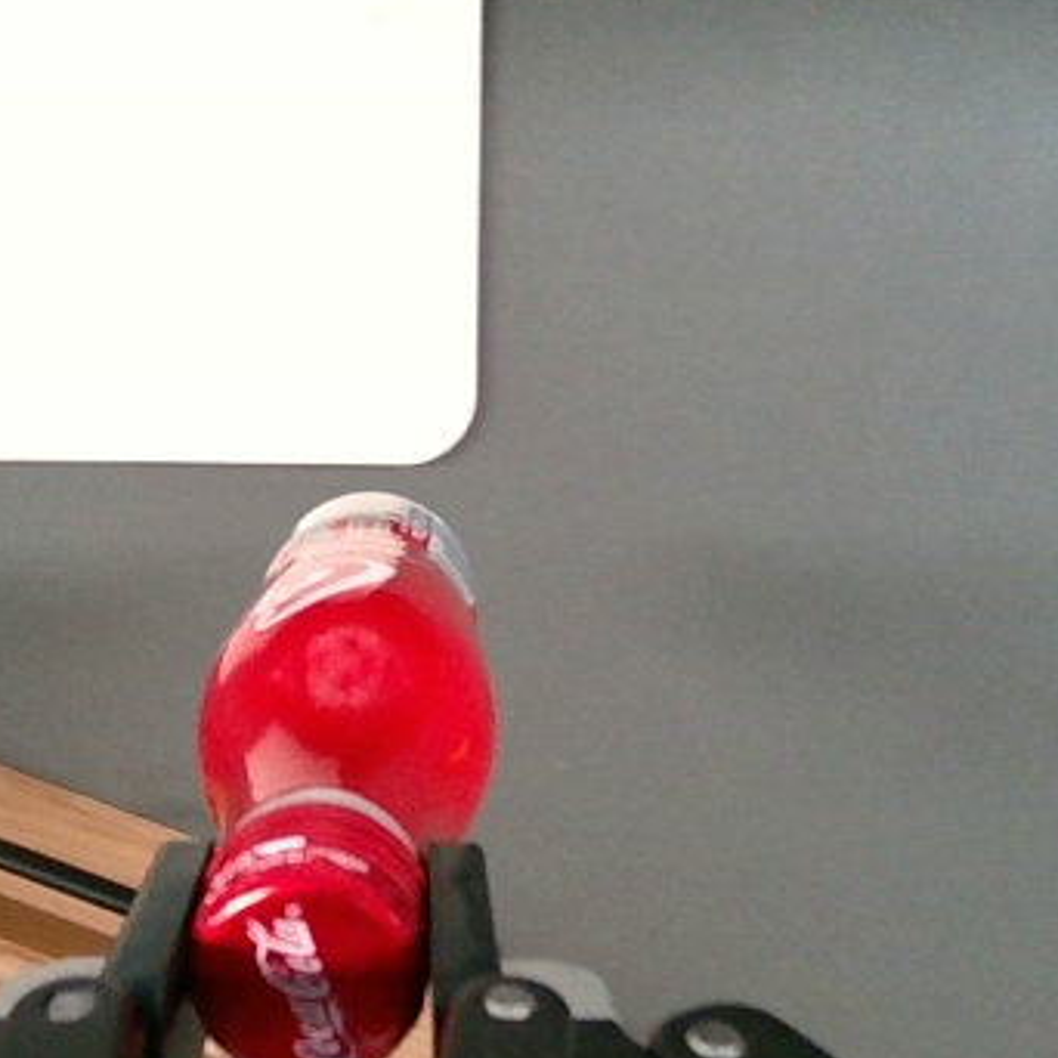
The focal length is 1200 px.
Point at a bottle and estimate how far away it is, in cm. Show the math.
Position in the image: (348, 703)
Edge pixels: (203, 783), (485, 791)
Size in the image = sqrt((485 - 203)^2 + (791 - 783)^2) = 282 px
Actual size ≈ 4.5 cm
Depth = focal length * actual size / size in the image = 1200 * 4.5 / 282 = 19.1 cm
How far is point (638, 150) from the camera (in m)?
0.55
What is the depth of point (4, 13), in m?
0.55
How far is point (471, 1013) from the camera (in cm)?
10.6
